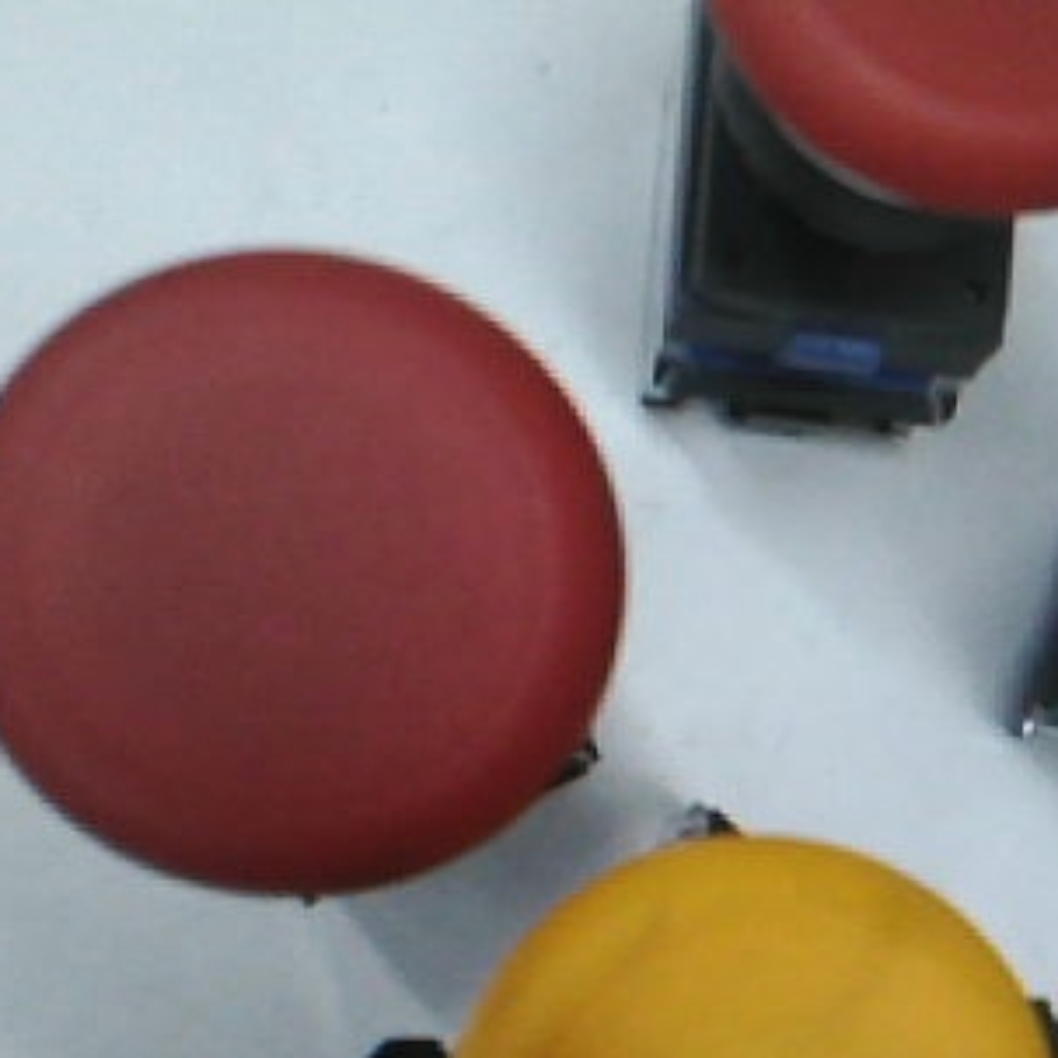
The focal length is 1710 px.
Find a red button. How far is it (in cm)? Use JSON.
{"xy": [288, 542], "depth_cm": 9.7}
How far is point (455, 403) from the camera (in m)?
0.099
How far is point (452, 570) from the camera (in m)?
0.099
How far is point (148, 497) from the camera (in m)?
0.096
